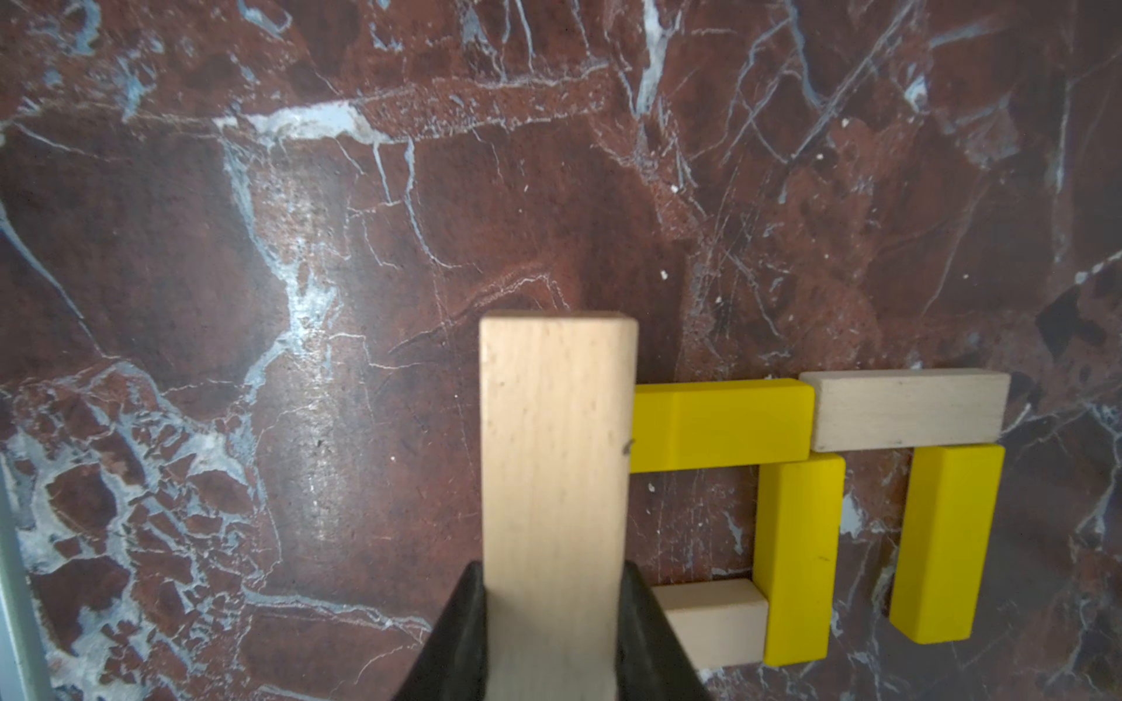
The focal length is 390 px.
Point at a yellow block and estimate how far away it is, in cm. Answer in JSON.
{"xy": [956, 475], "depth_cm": 17.2}
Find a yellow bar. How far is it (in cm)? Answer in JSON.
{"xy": [703, 424], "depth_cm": 15.3}
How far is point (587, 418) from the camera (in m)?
0.075
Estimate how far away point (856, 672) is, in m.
0.202
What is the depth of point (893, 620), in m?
0.194
